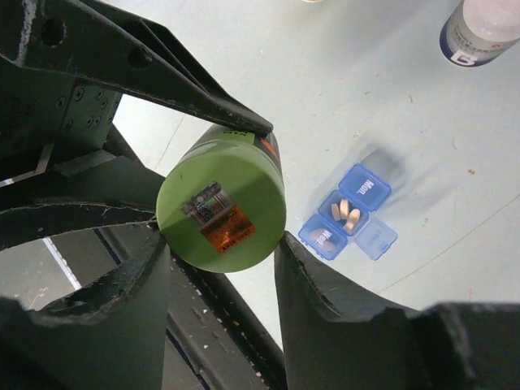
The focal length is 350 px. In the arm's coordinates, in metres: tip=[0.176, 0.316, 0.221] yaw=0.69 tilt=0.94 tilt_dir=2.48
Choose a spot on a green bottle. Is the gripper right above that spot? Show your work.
Green bottle: pixel (222, 199)
Spot straight below the gripper: (225, 236)
Offset right in the picture ≈ 0.006 m
Offset up in the picture ≈ 0.016 m
Picture right, in the arm's axes = (cos(yaw), sin(yaw)) = (cos(0.69), sin(0.69)) = (0.771, 0.637)
Picture up, in the arm's axes = (-sin(yaw), cos(yaw)) = (-0.637, 0.771)
Move = offset right × picture right + offset up × picture up = 0.006 × (0.771, 0.637) + 0.016 × (-0.637, 0.771) = (-0.006, 0.016) m
Target = tip + move = (0.176, 0.316) + (-0.006, 0.016) = (0.170, 0.332) m
Distance to move = √((-0.006)² + 0.016²) = 0.017 m
Lined up (within 0.02 m)? 0.017 < 0.02, so yes
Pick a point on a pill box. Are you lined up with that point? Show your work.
Pill box: pixel (363, 188)
Spot straight below the gripper: (225, 236)
Offset right in the picture ≈ 0.070 m
Offset up in the picture ≈ 0.027 m
Picture right, in the arm's axes = (cos(yaw), sin(yaw)) = (cos(0.69), sin(0.69)) = (0.771, 0.637)
Picture up, in the arm's axes = (-sin(yaw), cos(yaw)) = (-0.637, 0.771)
Move = offset right × picture right + offset up × picture up = 0.070 × (0.771, 0.637) + 0.027 × (-0.637, 0.771) = (0.037, 0.065) m
Target = tip + move = (0.176, 0.316) + (0.037, 0.065) = (0.213, 0.381) m
Distance to move = √(0.037² + 0.065²) = 0.075 m
Lined up (within 0.02 m)? 0.075 ≥ 0.02, so no
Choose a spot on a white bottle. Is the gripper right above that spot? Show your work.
White bottle: pixel (487, 24)
Spot straight below the gripper: (225, 236)
Offset right in the picture ≈ 0.146 m
Offset up in the picture ≈ 0.134 m
Picture right, in the arm's axes = (cos(yaw), sin(yaw)) = (cos(0.69), sin(0.69)) = (0.771, 0.637)
Picture up, in the arm's axes = (-sin(yaw), cos(yaw)) = (-0.637, 0.771)
Move = offset right × picture right + offset up × picture up = 0.146 × (0.771, 0.637) + 0.134 × (-0.637, 0.771) = (0.027, 0.196) m
Target = tip + move = (0.176, 0.316) + (0.027, 0.196) = (0.203, 0.512) m
Distance to move = √(0.027² + 0.196²) = 0.198 m
Lined up (within 0.02 m)? 0.198 ≥ 0.02, so no
